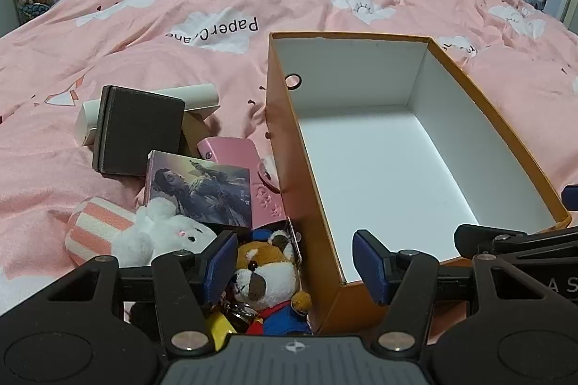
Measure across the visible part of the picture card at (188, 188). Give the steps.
True size ≈ 8.4 cm
Endpoints: (145, 180), (251, 200)
Size in pixels = √((251 - 145)² + (200 - 180)²) = 108 px
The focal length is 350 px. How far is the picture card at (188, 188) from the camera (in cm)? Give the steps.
Depth = focal length · true size / size in pixels = 350 · 8.4 / 108 = 27.2 cm
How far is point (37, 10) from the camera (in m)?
1.46
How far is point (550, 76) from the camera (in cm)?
37.6
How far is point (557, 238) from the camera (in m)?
0.11
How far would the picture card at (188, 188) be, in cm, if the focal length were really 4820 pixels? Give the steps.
Depth = focal length · true size / size in pixels = 4820 · 8.4 / 108 = 374.9 cm
